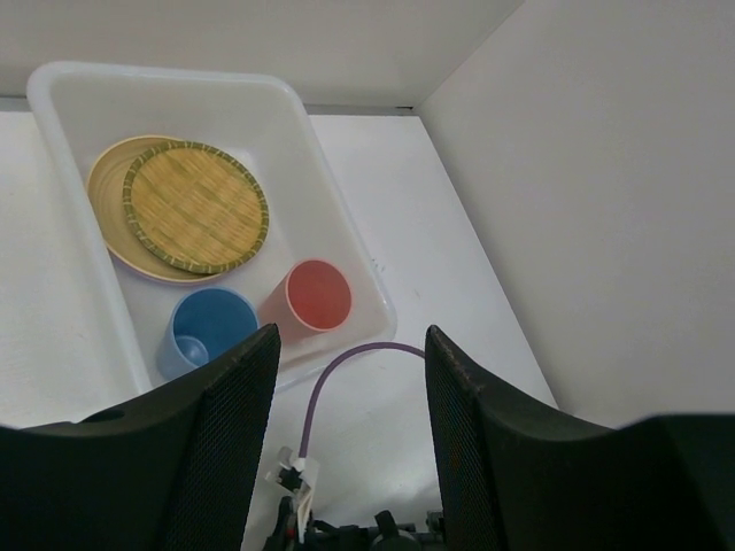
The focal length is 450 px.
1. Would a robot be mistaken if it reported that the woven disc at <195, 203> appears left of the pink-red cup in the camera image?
no
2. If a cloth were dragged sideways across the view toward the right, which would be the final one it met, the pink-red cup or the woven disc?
the pink-red cup
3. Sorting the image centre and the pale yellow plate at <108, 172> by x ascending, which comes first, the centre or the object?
the object
